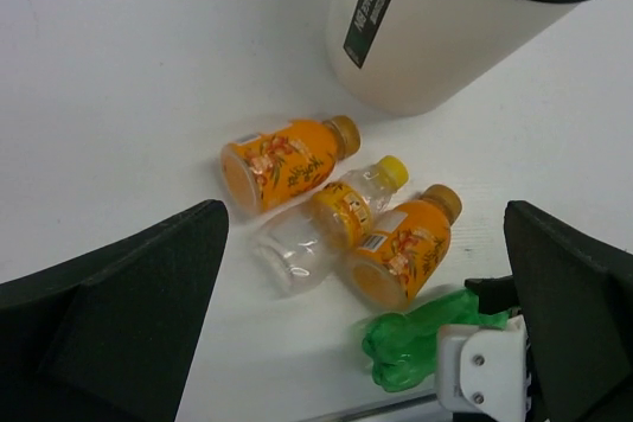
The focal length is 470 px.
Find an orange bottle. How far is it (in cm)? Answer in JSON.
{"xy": [267, 170], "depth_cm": 34.8}
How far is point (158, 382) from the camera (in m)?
0.105
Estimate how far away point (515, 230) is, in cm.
13.7
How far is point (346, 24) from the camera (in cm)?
38.6
